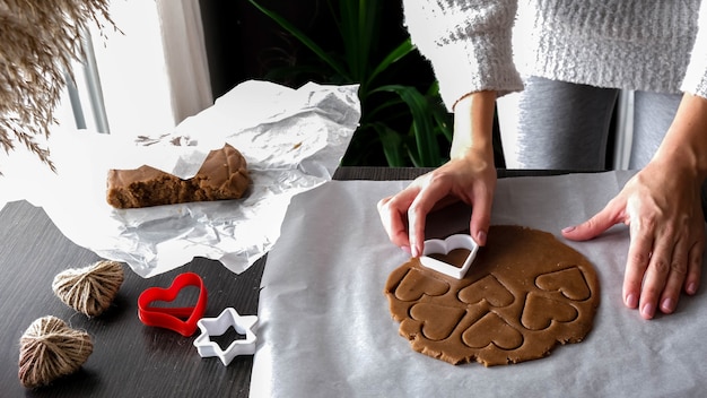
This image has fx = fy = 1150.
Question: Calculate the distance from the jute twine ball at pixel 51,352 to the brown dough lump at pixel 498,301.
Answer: approx 44.6 centimetres

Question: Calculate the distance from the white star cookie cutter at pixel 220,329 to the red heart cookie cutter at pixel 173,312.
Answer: approx 6.1 centimetres

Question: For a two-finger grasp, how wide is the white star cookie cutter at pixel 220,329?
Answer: I'd estimate 6.2 centimetres.

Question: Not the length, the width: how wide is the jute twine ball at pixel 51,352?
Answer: Something like 7.3 centimetres.

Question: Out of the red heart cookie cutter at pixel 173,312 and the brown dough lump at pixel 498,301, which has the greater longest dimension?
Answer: The brown dough lump is larger.

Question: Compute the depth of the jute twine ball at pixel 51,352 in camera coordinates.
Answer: Around 109.9 centimetres.

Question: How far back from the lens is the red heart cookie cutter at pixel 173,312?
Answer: Maybe 119.2 centimetres.

